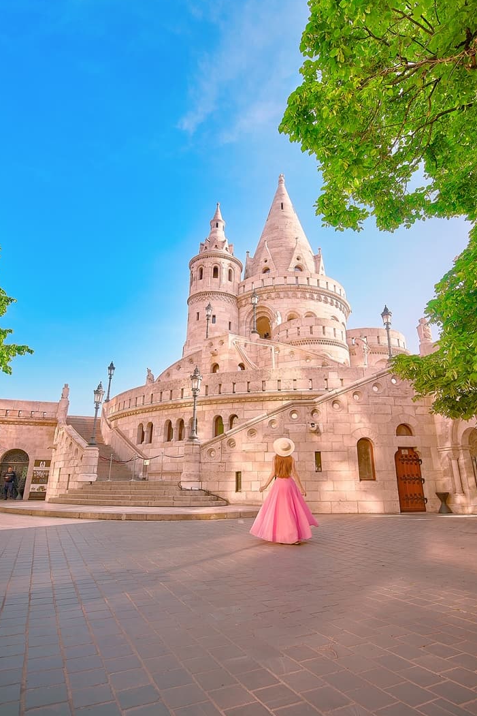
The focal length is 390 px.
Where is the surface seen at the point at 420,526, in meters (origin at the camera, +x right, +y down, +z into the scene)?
(4.90, 4.53, 10.34)

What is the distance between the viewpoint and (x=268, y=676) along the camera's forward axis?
9.21ft

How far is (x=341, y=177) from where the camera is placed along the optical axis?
490 cm

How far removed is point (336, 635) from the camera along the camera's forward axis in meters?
3.44

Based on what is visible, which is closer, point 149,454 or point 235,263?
point 149,454

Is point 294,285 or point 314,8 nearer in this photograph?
point 314,8

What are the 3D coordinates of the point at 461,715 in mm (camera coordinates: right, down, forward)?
(1321, 2109, 2282)

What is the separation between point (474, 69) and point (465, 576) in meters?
6.14

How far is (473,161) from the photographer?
6.08 metres

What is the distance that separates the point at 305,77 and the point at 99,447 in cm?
2512

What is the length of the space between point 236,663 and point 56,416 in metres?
30.9

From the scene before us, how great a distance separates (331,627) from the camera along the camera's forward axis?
3625 millimetres

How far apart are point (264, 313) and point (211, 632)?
39.9 meters

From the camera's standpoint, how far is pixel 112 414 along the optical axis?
27.6 m

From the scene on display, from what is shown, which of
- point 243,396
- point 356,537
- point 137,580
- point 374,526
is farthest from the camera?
point 243,396

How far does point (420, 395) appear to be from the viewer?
21.3ft

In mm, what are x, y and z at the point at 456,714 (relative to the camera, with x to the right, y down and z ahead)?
(1298, 2112, 2291)

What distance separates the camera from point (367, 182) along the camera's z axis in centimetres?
593

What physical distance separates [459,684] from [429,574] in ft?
10.4

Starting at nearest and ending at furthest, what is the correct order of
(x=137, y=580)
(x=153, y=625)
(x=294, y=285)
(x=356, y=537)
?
(x=153, y=625)
(x=137, y=580)
(x=356, y=537)
(x=294, y=285)

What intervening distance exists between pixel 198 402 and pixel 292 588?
56.3 ft

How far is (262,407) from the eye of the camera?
20580mm

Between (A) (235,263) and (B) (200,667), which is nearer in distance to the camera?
(B) (200,667)
